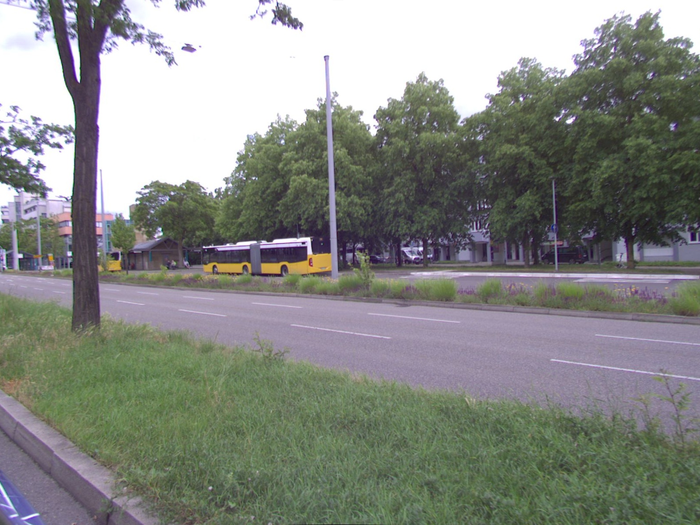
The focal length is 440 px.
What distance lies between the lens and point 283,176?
37.3 meters

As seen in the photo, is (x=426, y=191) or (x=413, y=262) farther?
(x=413, y=262)

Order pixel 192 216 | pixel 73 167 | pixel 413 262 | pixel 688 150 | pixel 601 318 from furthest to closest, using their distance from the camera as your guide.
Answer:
pixel 192 216, pixel 413 262, pixel 688 150, pixel 601 318, pixel 73 167

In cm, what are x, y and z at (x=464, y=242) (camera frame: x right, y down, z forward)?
(975, -169, 3738)

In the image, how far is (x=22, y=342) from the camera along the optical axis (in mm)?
6692

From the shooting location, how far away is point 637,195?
25.1 m

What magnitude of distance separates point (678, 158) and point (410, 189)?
16960mm

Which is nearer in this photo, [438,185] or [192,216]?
[438,185]

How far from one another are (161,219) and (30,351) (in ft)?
185

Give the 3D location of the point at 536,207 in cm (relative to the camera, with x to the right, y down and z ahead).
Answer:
(1234, -355, 2921)

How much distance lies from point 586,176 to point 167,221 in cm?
5013

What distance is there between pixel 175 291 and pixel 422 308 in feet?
63.7

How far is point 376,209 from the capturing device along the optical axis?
3761 cm

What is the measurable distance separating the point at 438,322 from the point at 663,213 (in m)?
22.4

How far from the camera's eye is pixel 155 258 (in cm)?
6630

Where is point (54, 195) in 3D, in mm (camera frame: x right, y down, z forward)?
(-16490, -3630, 23951)

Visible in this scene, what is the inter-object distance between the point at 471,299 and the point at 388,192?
72.7ft

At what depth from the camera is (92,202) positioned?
737 centimetres

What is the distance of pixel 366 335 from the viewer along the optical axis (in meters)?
9.54

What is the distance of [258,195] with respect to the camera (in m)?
41.4

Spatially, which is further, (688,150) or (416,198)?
(416,198)

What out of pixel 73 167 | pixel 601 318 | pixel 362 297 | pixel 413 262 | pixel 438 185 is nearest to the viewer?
pixel 73 167

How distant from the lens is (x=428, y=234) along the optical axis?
34530mm
